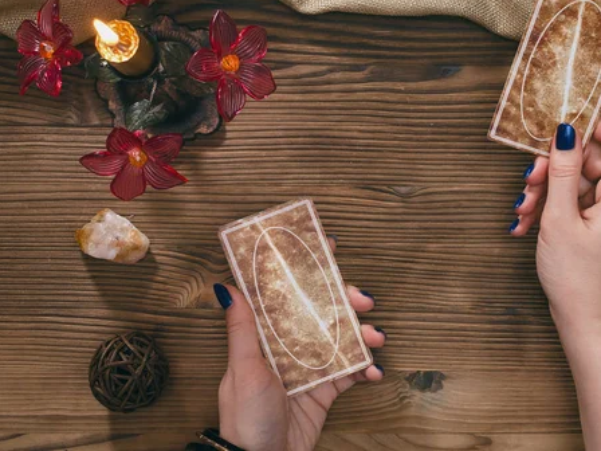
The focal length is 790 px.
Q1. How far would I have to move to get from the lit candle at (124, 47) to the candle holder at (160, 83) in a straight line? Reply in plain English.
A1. 5.4 centimeters

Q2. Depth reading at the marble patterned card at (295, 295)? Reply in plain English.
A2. 56.8 centimeters.

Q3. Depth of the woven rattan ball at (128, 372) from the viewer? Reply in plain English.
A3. Maybe 54.8 centimeters.

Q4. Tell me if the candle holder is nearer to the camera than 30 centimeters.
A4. nope

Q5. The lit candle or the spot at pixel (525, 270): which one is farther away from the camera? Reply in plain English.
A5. Farther: the spot at pixel (525, 270)

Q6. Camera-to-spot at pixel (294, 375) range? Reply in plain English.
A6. I'd estimate 56.5 centimeters.

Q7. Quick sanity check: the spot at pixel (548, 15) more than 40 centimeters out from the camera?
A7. yep

